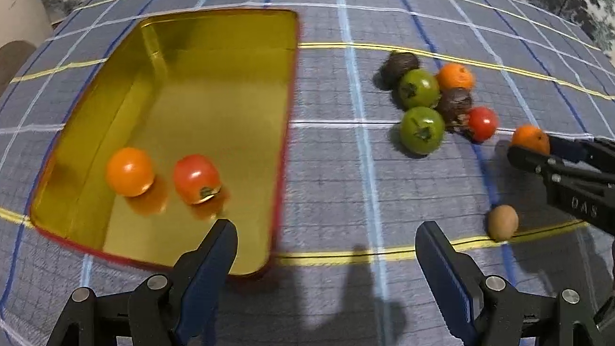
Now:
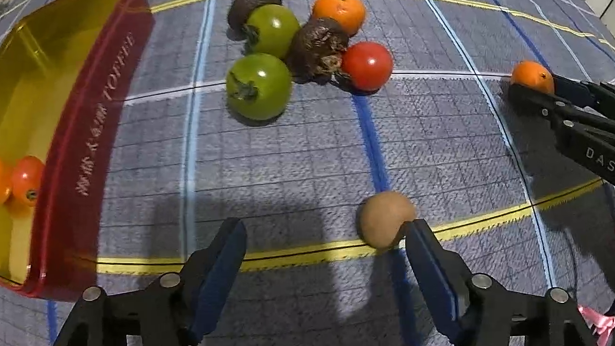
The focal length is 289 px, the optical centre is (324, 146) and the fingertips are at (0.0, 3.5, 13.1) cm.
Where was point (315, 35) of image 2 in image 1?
[460, 100]
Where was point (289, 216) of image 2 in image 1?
[445, 220]
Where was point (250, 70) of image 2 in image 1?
[422, 118]
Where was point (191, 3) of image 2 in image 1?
[331, 48]
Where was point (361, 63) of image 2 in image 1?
[480, 121]
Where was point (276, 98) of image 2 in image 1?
[438, 140]
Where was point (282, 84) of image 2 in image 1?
[441, 131]
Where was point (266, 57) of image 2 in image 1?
[430, 110]
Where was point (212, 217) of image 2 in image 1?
[394, 220]
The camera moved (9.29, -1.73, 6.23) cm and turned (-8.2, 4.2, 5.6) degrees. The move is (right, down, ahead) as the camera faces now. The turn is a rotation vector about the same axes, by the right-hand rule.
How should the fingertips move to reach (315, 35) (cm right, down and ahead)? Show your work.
Same point in image 1: (460, 100)
Lens distortion: too large to triangulate
Depth: about 15.2 cm
Right of the camera: about -0.5 cm
Down from the camera: about -6.2 cm
Offset = (right, down, depth) - fingertips = (-0.5, -6.2, 15.2) - (0.0, 3.5, 13.1) = (-0.5, -9.7, 2.1) cm
Between the fingers? no
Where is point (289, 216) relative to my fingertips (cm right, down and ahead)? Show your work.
Same point in image 1: (445, 220)
Lens distortion: too large to triangulate
Depth: about 13.8 cm
Right of the camera: about -1.7 cm
Down from the camera: about 3.5 cm
Offset = (right, down, depth) - fingertips = (-1.7, 3.5, 13.8) - (0.0, 3.5, 13.1) = (-1.7, 0.0, 0.7) cm
Between the fingers? maybe
